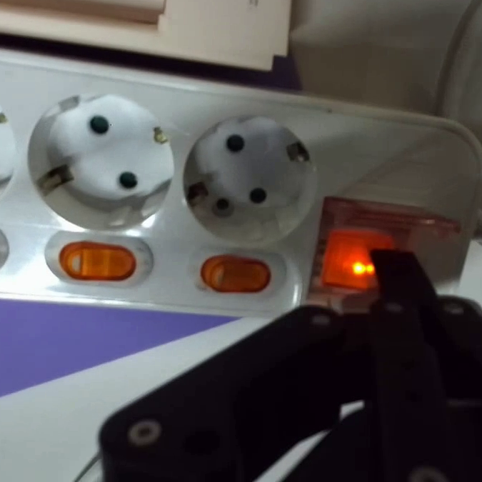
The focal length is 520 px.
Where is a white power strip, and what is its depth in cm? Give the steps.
Pixel: (391, 158)
Edges: (131, 307), (166, 76)
Size in the image = √((166 − 131)² + (307 − 76)²) = 234 px
Actual size ≈ 7.3 cm
Depth = focal length × actual size / size in the image = 520 × 7.3 / 234 = 16.2 cm
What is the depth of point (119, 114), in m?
0.16
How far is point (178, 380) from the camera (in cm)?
9.8
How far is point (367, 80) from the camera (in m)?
0.19
